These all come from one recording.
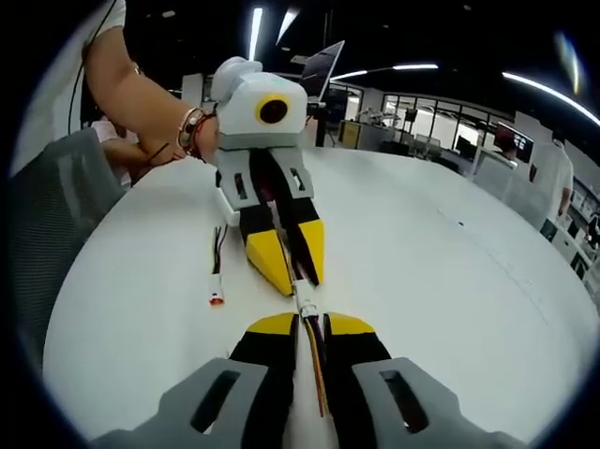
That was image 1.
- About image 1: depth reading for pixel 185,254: 16.5 cm
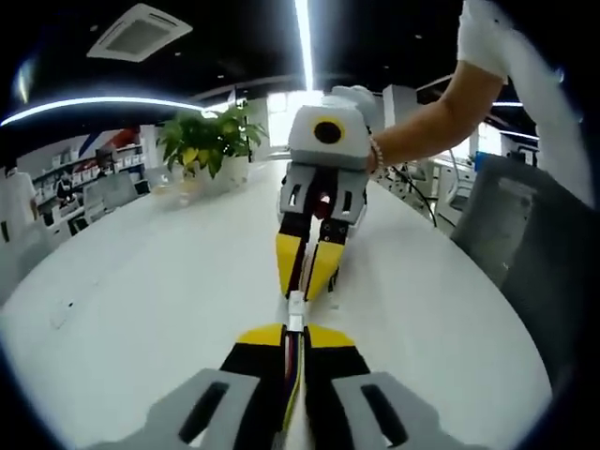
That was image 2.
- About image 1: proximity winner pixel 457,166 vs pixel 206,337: pixel 206,337
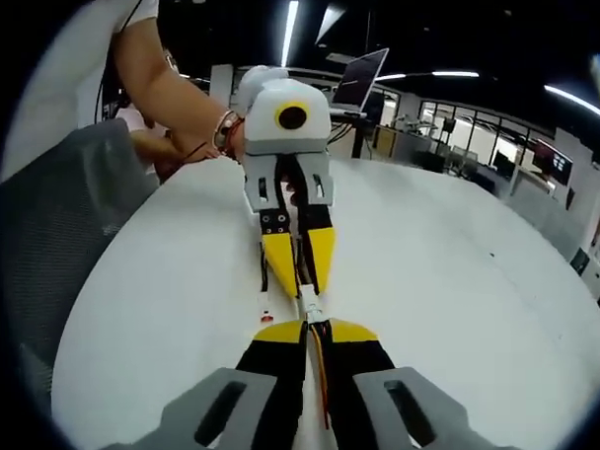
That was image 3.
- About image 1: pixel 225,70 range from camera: 11.6 cm
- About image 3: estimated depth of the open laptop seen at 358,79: 57.0 cm
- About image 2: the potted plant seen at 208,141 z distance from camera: 50.7 cm
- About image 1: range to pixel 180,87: 429.6 cm
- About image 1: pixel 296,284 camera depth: 14.4 cm
